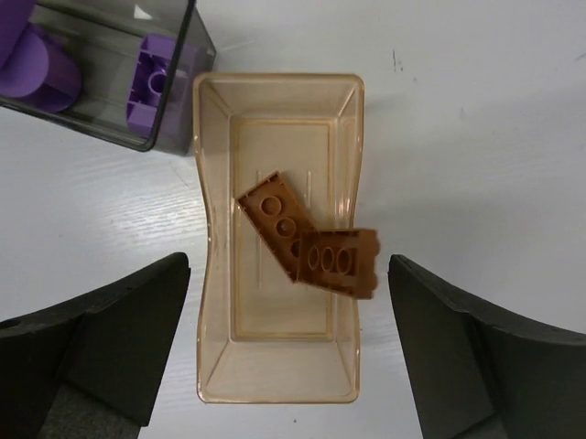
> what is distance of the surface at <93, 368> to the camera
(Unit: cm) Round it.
8cm
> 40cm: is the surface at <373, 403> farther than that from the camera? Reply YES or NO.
NO
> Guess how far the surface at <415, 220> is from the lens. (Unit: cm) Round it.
24cm
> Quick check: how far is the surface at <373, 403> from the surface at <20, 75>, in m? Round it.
0.29m
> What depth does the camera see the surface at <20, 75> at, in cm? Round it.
19cm
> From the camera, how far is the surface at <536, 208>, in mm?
236mm
